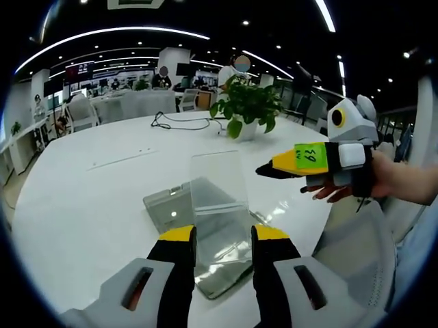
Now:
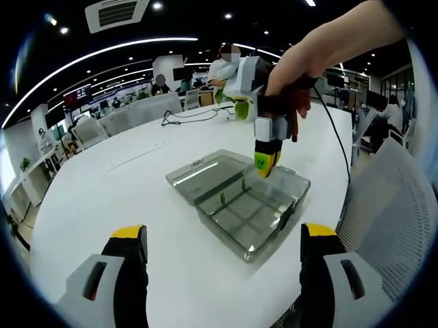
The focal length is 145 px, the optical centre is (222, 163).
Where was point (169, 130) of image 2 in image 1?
[157, 134]
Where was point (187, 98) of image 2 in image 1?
[184, 95]
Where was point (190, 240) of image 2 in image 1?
hidden
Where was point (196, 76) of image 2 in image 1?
[199, 74]
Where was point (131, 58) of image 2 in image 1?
[140, 43]
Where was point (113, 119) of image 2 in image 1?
[107, 103]
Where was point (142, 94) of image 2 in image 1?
[142, 81]
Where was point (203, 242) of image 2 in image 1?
hidden
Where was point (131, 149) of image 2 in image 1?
[115, 147]
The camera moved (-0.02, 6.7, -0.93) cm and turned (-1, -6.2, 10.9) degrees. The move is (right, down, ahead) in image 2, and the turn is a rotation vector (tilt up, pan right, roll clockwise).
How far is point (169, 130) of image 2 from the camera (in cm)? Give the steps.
Same point in image 1: (157, 134)
Lens distortion: too large to triangulate
Estimated depth ≈ 67.9 cm
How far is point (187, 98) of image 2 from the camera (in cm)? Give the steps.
Same point in image 1: (184, 95)
Lens distortion: too large to triangulate
Estimated depth ≈ 258.7 cm
